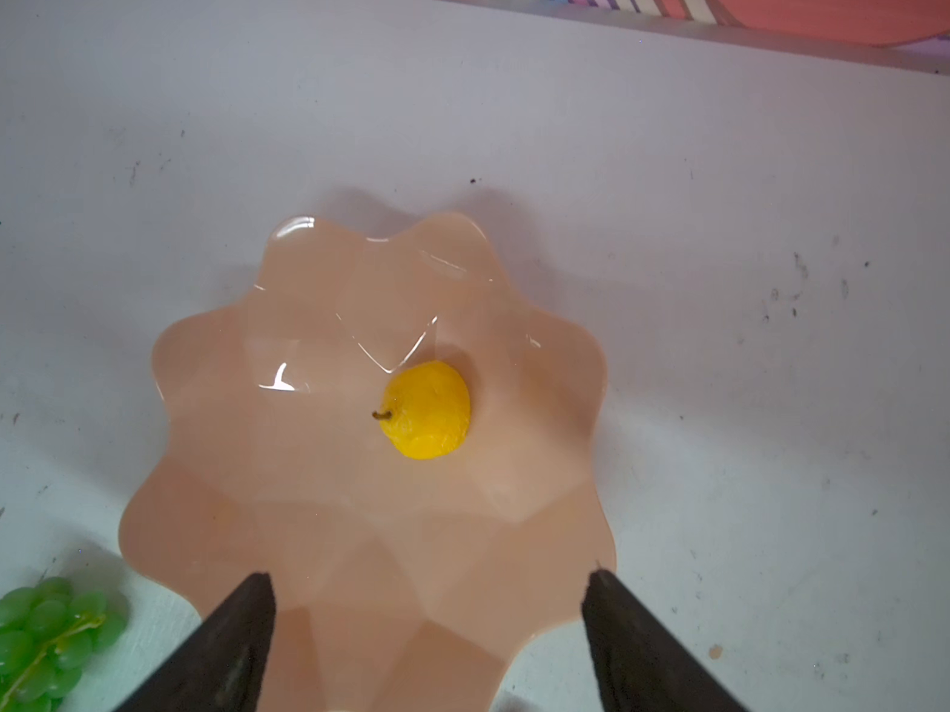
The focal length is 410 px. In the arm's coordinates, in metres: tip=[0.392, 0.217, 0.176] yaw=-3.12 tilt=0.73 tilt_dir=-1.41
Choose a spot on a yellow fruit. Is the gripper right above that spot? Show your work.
Yellow fruit: at (425, 412)
Where the gripper would land: (459, 521)
Error right in the picture ≈ -0.014 m
Error up in the picture ≈ 0.054 m
Picture right, in the arm's axes = (cos(yaw), sin(yaw)) = (cos(-3.12), sin(-3.12)) = (-1.000, -0.022)
Picture up, in the arm's axes = (-sin(yaw), cos(yaw)) = (0.022, -1.000)
Move = error right × picture right + error up × picture up = -0.014 × (-1.000, -0.022) + 0.054 × (0.022, -1.000) = (0.015, -0.054) m
Goal = tip + move = (0.392, 0.217) + (0.015, -0.054) = (0.407, 0.163) m
Length of the move = √(0.015² + (-0.054)²) = 0.056 m
Lined up (within 0.02 m)? 0.056 ≥ 0.02, so no
